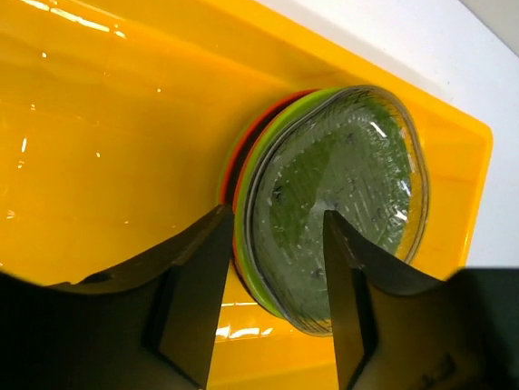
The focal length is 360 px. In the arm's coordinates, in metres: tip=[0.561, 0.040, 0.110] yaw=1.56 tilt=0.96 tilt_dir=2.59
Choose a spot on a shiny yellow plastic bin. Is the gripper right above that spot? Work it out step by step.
Shiny yellow plastic bin: pixel (138, 65)
Spot straight below the gripper: (230, 200)
Error right in the image ~ -0.033 m
Error up in the image ~ 0.071 m
Image right, in the arm's axes = (cos(yaw), sin(yaw)) = (cos(1.56), sin(1.56)) = (0.011, 1.000)
Image up, in the arm's axes = (-sin(yaw), cos(yaw)) = (-1.000, 0.011)
Move = error right * image right + error up * image up = -0.033 * (0.011, 1.000) + 0.071 * (-1.000, 0.011) = (-0.071, -0.032) m
Target = tip + move = (0.561, 0.040) + (-0.071, -0.032) = (0.490, 0.008) m
Distance to move = sqrt((-0.071)**2 + (-0.032)**2) = 0.078 m
Lined up (within 0.02 m)? 0.078 >= 0.02, so no
